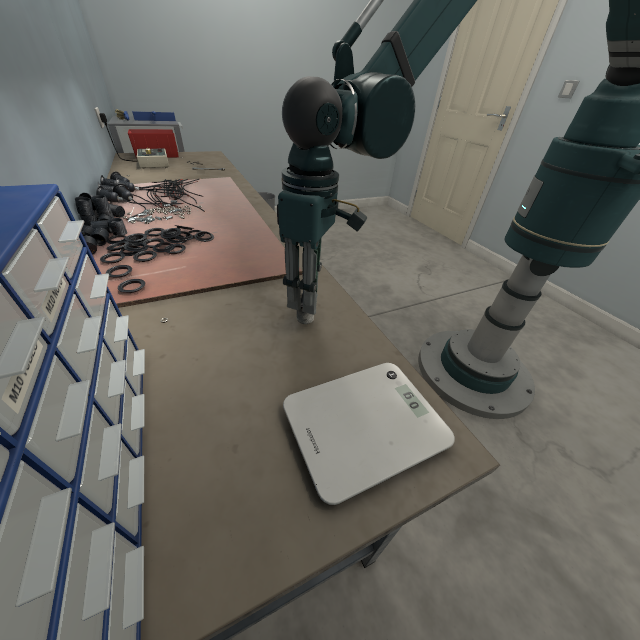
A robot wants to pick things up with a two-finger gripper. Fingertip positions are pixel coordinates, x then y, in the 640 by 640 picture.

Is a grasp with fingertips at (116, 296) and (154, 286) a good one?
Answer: No

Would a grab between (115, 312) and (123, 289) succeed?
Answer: No

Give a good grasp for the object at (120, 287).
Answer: [[113, 292], [150, 282]]

